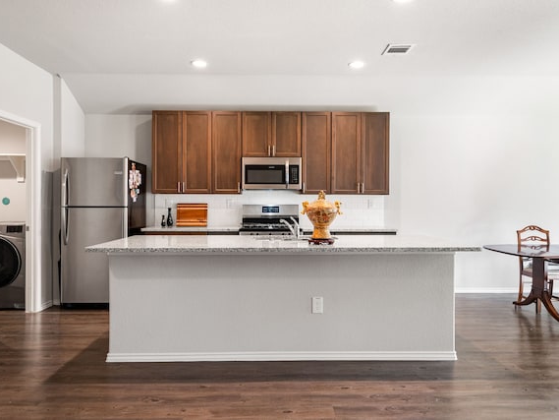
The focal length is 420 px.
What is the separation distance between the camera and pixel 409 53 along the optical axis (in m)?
3.87

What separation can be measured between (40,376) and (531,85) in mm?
5509

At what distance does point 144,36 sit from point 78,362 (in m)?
2.55

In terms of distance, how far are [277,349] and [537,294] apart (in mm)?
2844

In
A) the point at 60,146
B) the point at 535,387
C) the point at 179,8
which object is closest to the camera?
the point at 535,387

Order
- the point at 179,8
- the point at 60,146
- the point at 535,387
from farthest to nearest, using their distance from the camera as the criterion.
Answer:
the point at 60,146, the point at 179,8, the point at 535,387

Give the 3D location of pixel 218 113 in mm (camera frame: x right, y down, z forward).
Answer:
(-709, -1120, 4933)

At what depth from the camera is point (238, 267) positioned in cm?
289

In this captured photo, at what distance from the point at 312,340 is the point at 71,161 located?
317 cm

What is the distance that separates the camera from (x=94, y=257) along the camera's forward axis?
450cm

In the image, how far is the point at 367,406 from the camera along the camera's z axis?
224cm

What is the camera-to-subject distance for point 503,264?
211 inches

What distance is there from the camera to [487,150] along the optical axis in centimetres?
536

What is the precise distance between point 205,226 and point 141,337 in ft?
7.80

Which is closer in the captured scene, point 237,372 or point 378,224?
point 237,372

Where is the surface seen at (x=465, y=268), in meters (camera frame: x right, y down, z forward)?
(2.33, 0.73, 5.34)

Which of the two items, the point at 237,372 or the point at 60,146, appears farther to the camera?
the point at 60,146

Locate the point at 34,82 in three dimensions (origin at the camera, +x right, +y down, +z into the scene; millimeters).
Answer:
(-2446, -1277, 4228)

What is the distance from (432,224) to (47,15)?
15.0 feet

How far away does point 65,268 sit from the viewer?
448cm

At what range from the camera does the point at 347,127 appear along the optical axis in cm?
498

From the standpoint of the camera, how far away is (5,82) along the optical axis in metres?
3.76
